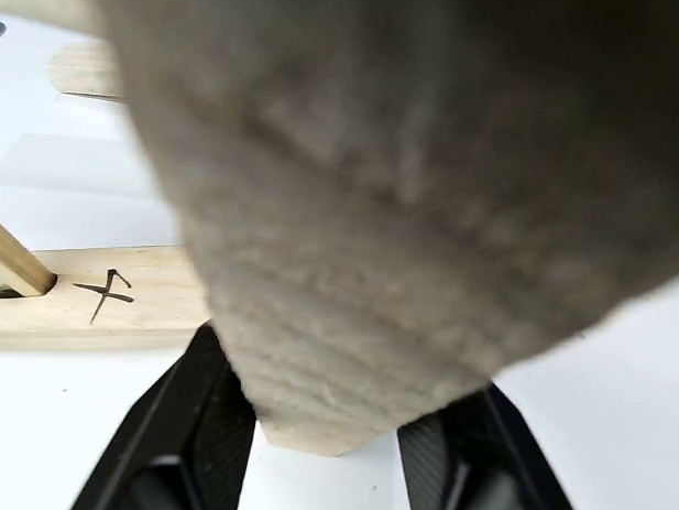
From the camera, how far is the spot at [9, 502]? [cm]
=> 10.8 cm.
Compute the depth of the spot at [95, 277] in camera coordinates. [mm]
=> 143 mm.
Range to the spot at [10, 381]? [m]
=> 0.132 m.
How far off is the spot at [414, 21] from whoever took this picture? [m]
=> 0.026 m.
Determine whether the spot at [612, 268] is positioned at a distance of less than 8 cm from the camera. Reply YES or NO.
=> YES.
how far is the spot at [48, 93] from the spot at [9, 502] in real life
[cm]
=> 27.6 cm.
